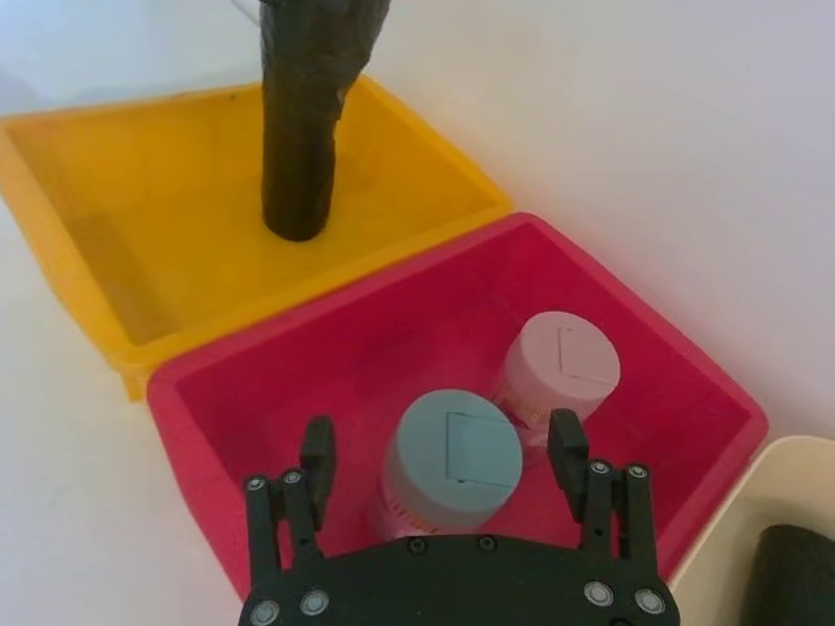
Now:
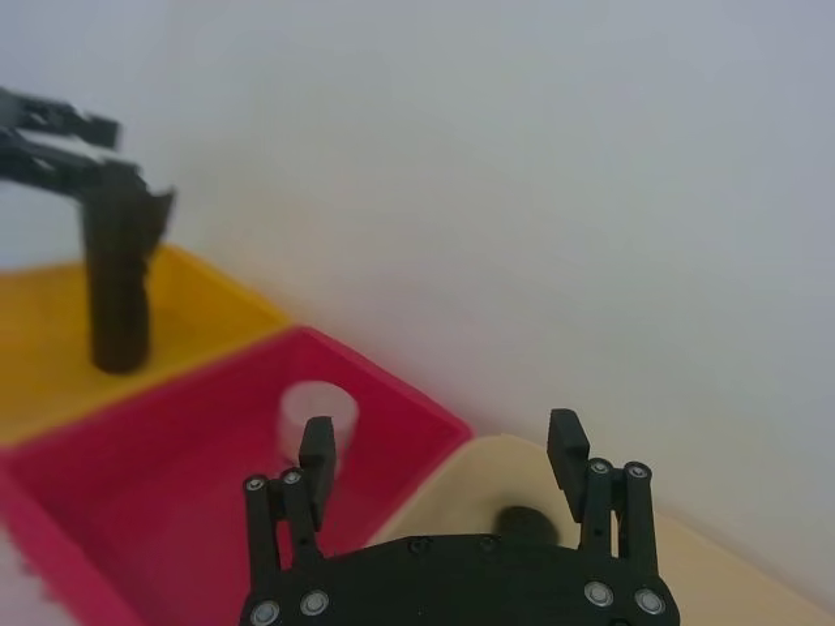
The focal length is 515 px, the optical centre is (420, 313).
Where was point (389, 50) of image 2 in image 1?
out of view
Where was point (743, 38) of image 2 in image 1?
out of view
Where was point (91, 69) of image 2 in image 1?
out of view
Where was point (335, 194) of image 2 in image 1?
[635, 100]
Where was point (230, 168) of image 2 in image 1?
[479, 55]
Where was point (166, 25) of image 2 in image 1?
out of view
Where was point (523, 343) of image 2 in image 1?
out of view
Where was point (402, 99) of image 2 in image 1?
out of view
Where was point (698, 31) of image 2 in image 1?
out of view
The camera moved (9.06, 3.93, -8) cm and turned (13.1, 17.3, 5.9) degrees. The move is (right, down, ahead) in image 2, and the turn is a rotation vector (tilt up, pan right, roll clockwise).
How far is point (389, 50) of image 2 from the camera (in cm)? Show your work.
In image 1: out of view, so can't triangulate
Depth by eye ≈ 36.6 cm
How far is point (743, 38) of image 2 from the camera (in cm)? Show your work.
In image 1: out of view, so can't triangulate
Depth by eye ≈ 25.8 cm
